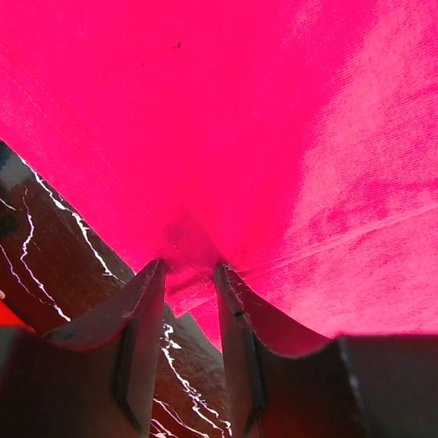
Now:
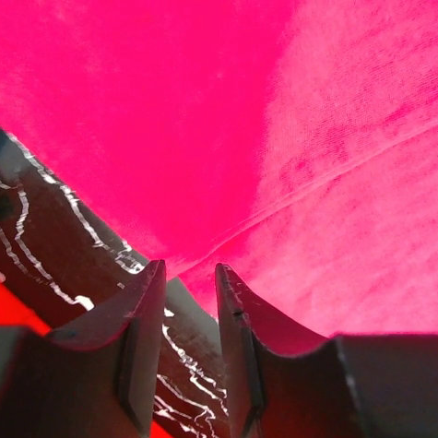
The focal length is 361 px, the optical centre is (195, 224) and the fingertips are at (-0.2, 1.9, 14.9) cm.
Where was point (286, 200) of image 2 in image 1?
[313, 249]
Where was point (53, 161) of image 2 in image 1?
[62, 186]
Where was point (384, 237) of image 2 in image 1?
[413, 294]
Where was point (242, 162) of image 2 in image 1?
[271, 208]
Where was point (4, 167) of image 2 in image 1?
[10, 188]
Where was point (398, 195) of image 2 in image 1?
[436, 254]
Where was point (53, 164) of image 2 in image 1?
[63, 189]
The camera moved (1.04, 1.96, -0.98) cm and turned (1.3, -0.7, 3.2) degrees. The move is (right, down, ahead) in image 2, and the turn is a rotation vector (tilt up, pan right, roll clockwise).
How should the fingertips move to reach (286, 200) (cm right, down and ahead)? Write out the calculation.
Match in image 1: (313, 249)
Lens distortion: small
Corrected for the turn = (313, 249) rotated by (-1.3, 0.7, -3.2) degrees = (320, 251)
Disparity in y = 251 − 200 = 51 px
Pixels from centre = 251 − 224 = 27 px
Depth = (focal length × move down − pixels from centre × move ahead) ÷ disparity = (361 × 1.96 − 27 × (-0.98)) ÷ 51 = (707.56 − (-26.46)) ÷ 51 = 734.02 ÷ 51 = 14.4 cm
Right of the camera = (x − centre x) × depth ÷ focal length = (286 − 195) × 14.4 ÷ 361 = 3.6 cm
Down from the camera = (y − centre y) × depth ÷ focal length = (200 − 224) × 14.4 ÷ 361 = -1.0 cm
Offset = (right, down, depth) − fingertips = (3.6, -1.0, 14.4) − (-0.2, 1.9, 14.9) = (3.8, -2.9, -0.5) cm
If I closed now, would that point be between the fingertips? no
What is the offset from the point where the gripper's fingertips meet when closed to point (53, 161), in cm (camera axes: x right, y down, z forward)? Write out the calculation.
Match in image 1: (62, 186)
Lens distortion: small
Corrected for the turn = (62, 186) rotated by (-1.3, 0.7, -3.2) degrees = (66, 202)
Disparity in y = 202 − 161 = 41 px
Pixels from centre = 202 − 224 = -22 px
Depth = (focal length × move down − pixels from centre × move ahead) ÷ disparity = (361 × 1.96 − (-22) × (-0.98)) ÷ 41 = (707.56 − 21.56) ÷ 41 = 686 ÷ 41 = 16.7 cm
Right of the camera = (x − centre x) × depth ÷ focal length = (53 − 195) × 16.7 ÷ 361 = -6.6 cm
Down from the camera = (y − centre y) × depth ÷ focal length = (161 − 224) × 16.7 ÷ 361 = -2.9 cm
Offset = (right, down, depth) − fingertips = (-6.6, -2.9, 16.7) − (-0.2, 1.9, 14.9) = (-6.4, -4.8, 1.8) cm
If I closed now, would that point be between the fingertips? no
